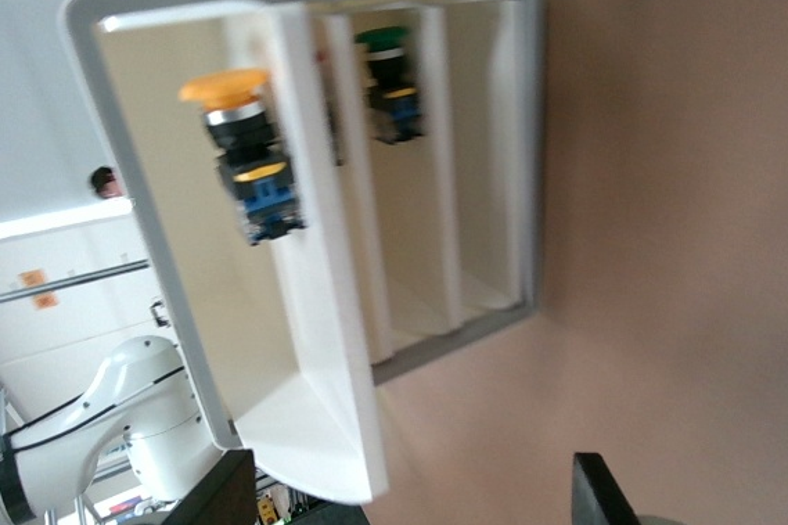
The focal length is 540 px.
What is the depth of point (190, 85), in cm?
25.2
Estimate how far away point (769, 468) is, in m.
0.33
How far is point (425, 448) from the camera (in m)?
0.86
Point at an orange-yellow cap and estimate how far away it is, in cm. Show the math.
Position in the image: (229, 89)
Opposite edges: (178, 95), (261, 85)
Apparent span = √((261 - 178)² + (95 - 85)²) = 84 px
Actual span ≈ 3.8 cm
Distance from the camera = focal length × actual span / apparent span = 540 × 3.8 / 84 = 24.4 cm
